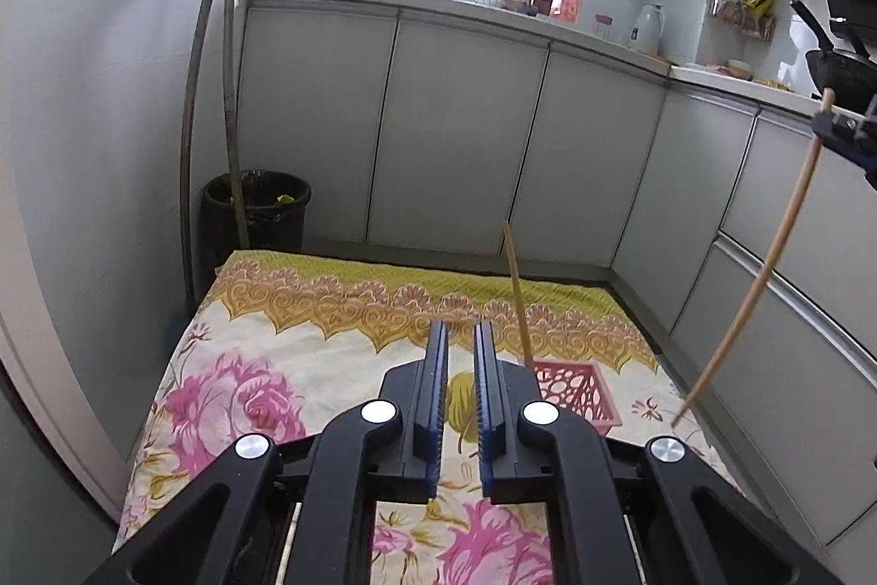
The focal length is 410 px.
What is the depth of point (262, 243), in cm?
76.7
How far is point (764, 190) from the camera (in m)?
0.728
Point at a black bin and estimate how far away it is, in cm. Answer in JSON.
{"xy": [257, 216], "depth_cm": 73.6}
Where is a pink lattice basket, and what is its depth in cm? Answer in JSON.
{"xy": [575, 388], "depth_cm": 33.7}
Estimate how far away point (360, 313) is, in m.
0.482
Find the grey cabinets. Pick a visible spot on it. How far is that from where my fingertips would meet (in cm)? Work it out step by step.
Where the fingertips would meet: pixel (465, 340), depth ≈ 13.1 cm
Grey cabinets: pixel (465, 145), depth ≈ 107.3 cm
Forward = object depth - fingertip depth = 107.3 - 13.1 = 94.2 cm
Right of the fingertips ≈ 0.0 cm
Down from the fingertips ≈ -27.0 cm
Distance = sqrt(forward^2 + right^2 + down^2) = sqrt(94.2^2 + 0.0^2 + (-27.0)^2) = 98.0 cm
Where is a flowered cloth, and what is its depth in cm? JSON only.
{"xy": [281, 363], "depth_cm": 37.9}
